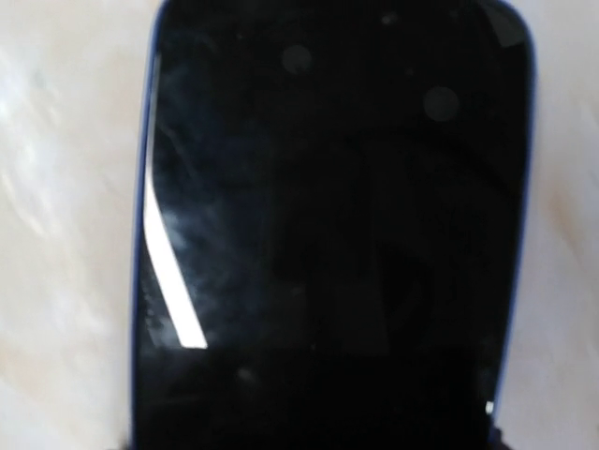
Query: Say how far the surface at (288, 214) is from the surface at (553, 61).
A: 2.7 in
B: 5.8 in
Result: A
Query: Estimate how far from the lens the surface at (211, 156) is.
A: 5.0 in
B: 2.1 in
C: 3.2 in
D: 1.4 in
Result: C
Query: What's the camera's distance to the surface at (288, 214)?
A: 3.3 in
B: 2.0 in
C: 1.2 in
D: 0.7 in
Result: A
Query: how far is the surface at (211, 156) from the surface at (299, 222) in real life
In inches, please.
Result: 0.8 in.
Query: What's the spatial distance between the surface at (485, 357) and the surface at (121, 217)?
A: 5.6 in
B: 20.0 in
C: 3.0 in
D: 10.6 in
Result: C
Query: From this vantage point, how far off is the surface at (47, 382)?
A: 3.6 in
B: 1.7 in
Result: A
